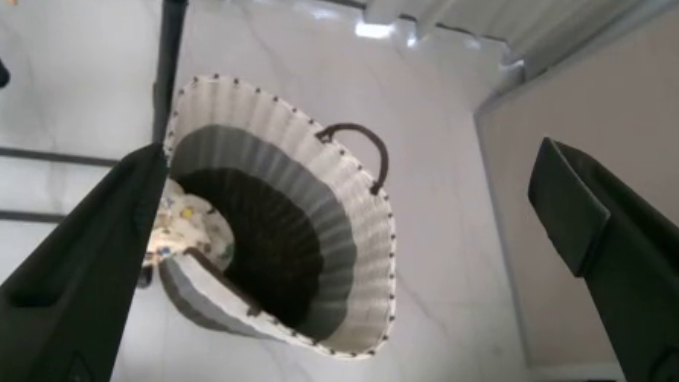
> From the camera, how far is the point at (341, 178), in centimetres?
approx. 92.6 centimetres
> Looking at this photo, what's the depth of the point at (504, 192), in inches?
approx. 59.5 inches
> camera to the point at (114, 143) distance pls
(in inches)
approx. 45.4 inches
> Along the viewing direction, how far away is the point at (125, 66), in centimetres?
approx. 121.9 centimetres
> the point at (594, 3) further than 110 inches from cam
nope
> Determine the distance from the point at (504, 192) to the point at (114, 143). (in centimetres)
approx. 109.7 centimetres
